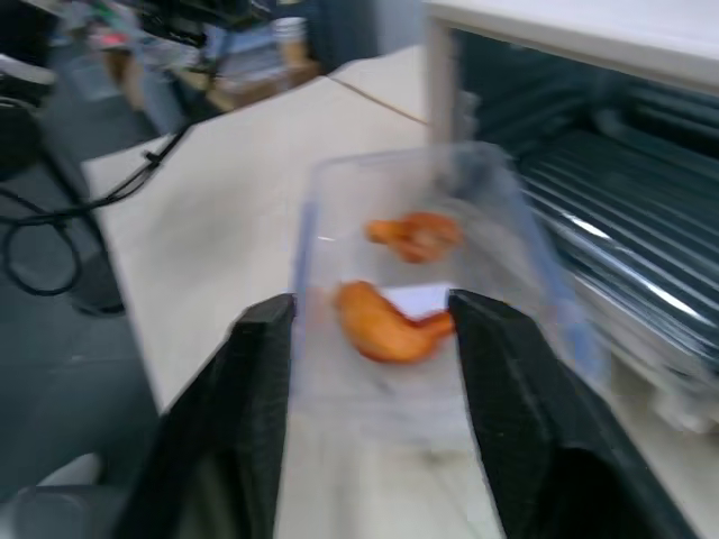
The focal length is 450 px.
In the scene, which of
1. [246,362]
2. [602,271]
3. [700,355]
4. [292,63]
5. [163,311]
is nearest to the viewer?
[246,362]

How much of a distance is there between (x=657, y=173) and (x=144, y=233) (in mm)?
483

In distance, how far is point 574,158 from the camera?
385 mm

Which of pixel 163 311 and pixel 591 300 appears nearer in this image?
pixel 591 300

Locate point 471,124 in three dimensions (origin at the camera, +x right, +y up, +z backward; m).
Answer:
(0.096, 0.115, -0.354)

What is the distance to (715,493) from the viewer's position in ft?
0.697

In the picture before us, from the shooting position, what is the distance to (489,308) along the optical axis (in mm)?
84

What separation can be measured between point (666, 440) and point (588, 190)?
199 mm

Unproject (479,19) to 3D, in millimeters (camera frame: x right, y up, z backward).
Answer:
(78, 151, -268)

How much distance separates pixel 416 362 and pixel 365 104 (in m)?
0.453

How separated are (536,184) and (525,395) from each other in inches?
13.60

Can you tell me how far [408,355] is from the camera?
0.274 metres

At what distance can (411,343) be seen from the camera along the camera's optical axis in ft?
0.903

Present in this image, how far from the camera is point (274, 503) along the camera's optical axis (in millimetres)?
74

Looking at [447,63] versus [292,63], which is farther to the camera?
[292,63]

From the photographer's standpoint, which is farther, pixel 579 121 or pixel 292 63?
pixel 292 63

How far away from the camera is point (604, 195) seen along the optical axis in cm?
34.6

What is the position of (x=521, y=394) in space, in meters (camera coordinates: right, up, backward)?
(0.024, -0.018, -0.063)

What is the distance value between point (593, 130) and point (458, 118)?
154 millimetres

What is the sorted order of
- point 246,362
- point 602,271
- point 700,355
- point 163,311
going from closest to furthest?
point 246,362
point 700,355
point 602,271
point 163,311

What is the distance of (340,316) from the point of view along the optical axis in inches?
12.44

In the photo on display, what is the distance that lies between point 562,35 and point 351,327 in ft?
0.676

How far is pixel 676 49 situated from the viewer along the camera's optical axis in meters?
0.190
